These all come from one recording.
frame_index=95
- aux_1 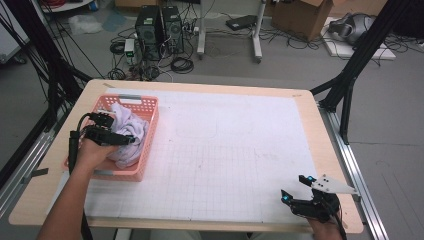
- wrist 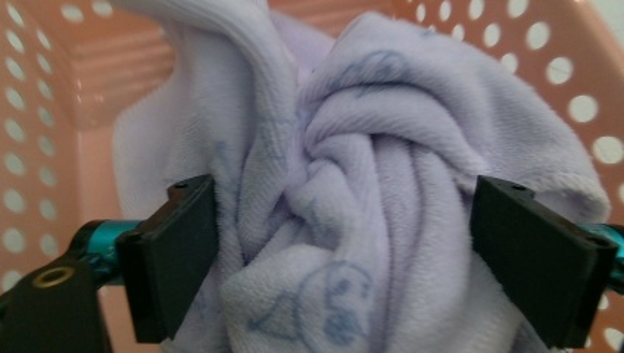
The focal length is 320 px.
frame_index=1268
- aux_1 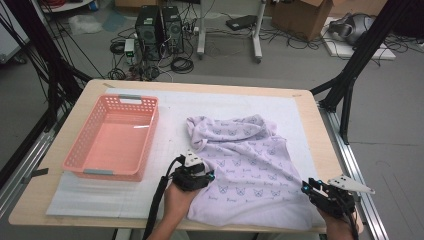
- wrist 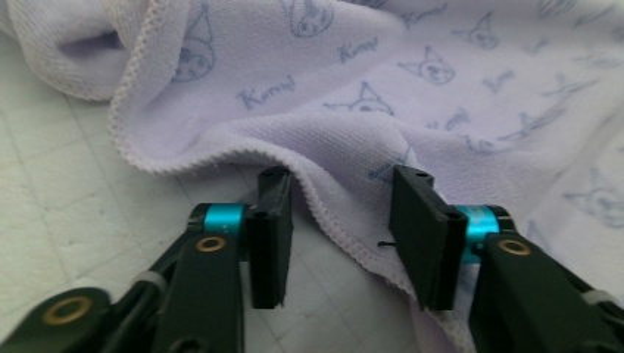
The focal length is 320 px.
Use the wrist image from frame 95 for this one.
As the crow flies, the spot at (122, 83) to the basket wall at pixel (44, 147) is 3 inches.
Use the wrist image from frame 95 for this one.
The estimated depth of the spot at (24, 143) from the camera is 7 inches.
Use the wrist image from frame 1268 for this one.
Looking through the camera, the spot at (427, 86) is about 6 inches away.
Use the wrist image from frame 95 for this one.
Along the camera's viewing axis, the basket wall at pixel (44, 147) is 7 inches out.
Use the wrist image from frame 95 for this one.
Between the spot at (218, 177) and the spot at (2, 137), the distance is 6 inches.
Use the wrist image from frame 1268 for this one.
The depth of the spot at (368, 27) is 6 inches.
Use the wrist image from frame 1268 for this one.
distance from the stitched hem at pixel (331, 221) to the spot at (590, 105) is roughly 6 inches
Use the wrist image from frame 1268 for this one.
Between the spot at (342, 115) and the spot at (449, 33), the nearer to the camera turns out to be the spot at (342, 115).
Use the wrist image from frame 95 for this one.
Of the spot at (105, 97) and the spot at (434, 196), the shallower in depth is the spot at (434, 196).
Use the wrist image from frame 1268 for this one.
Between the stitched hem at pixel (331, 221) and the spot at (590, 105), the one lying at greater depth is the spot at (590, 105).
